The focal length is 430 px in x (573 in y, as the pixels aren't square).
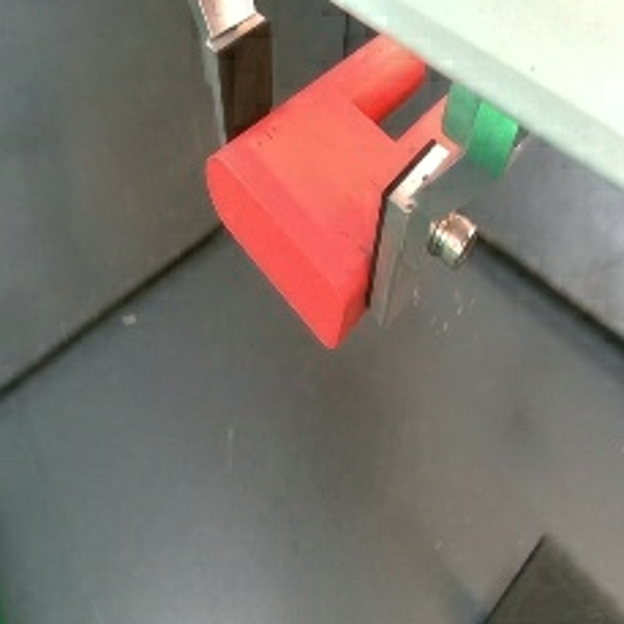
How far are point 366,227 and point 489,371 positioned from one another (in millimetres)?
130

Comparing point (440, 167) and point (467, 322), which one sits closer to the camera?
point (440, 167)

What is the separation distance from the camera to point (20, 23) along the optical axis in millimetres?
204

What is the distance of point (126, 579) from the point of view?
17.3 cm

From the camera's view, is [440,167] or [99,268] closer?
[440,167]

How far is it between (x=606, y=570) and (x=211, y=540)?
166mm

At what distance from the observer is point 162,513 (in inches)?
7.33

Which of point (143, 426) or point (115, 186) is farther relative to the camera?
point (115, 186)

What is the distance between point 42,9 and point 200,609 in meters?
0.231

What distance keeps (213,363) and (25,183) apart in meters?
0.118

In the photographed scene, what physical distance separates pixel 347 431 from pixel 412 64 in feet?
0.426

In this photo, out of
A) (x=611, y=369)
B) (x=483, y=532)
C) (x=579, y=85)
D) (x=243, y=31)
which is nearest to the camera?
(x=579, y=85)

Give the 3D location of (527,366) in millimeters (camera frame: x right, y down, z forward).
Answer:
(115, 22, 232)

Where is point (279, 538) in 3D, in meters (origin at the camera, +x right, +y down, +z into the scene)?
(-0.014, 0.073, 0.184)

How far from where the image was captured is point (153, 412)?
0.210 meters

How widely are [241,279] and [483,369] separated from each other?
0.462 feet

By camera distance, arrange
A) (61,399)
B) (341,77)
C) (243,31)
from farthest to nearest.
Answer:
(61,399) → (341,77) → (243,31)

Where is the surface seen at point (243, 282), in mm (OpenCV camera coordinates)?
(-41, -14, 253)

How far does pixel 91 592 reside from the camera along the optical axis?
17.0 cm

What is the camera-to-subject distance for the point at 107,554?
0.177 metres

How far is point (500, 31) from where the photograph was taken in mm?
63

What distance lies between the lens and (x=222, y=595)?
0.172 metres

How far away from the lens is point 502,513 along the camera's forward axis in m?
0.193
